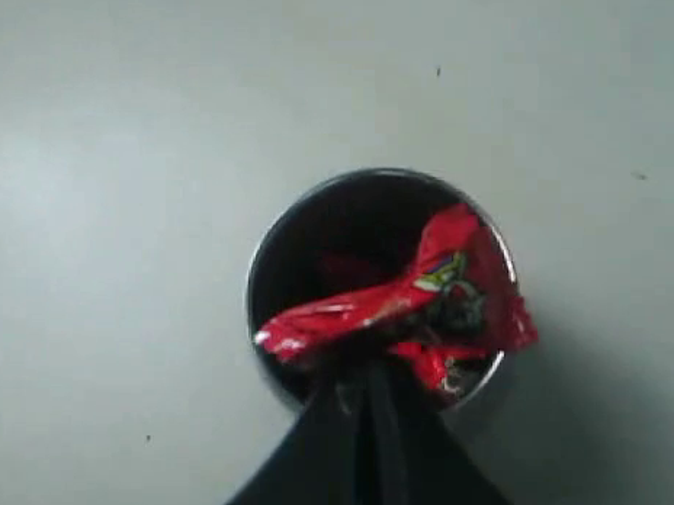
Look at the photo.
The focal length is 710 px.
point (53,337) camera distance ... 26 centimeters.
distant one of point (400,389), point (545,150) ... Point (545,150).
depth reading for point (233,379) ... 25 centimeters.
